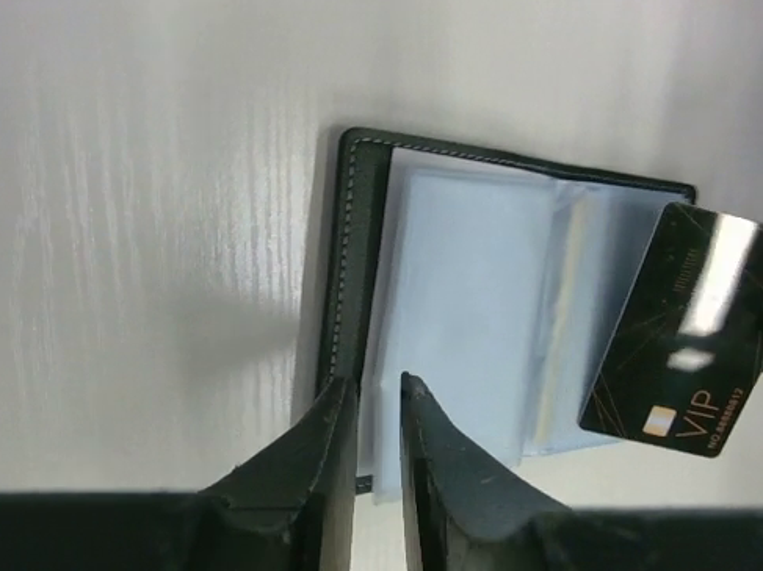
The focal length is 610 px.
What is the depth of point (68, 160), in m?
0.133
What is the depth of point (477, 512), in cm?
7.0
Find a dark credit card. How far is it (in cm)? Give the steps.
Position in the image: (672, 385)
Opposite edges: (655, 445), (747, 220)
Apparent span = √((747 - 655)² + (445 - 220)²) = 243 px
Actual span ≈ 8.5 cm
Distance = focal length · actual span / apparent span = 610 · 8.5 / 243 = 21.3 cm
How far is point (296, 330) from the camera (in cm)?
17.0
